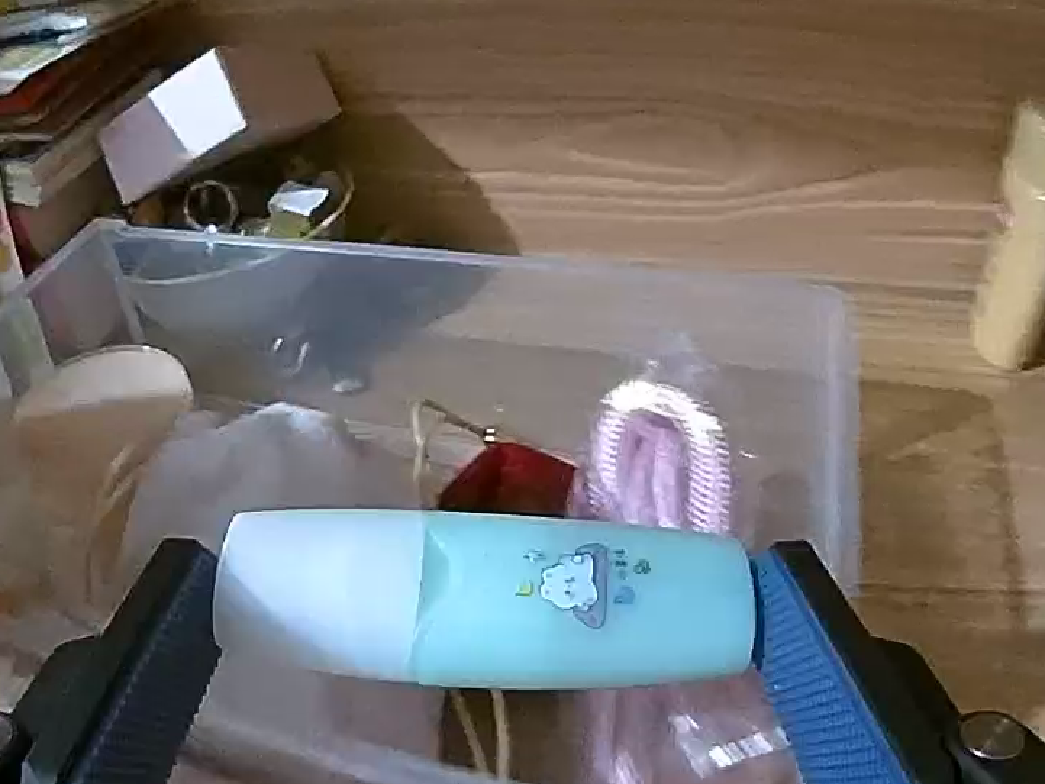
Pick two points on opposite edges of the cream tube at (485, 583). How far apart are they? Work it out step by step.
Real size ≈ 2.3 cm
Edge pixels: (481, 686), (488, 514)
Size in the image = √((488 - 481)² + (686 - 514)²) = 172 px
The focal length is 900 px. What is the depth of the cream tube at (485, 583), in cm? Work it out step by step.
Depth = focal length · real size / size in the image = 900 · 2.3 / 172 = 12.0 cm
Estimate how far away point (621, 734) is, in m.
0.15
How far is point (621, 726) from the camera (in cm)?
15.3
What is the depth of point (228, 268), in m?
0.30
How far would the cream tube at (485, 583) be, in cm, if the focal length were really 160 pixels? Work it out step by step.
Depth = focal length · real size / size in the image = 160 · 2.3 / 172 = 2.1 cm
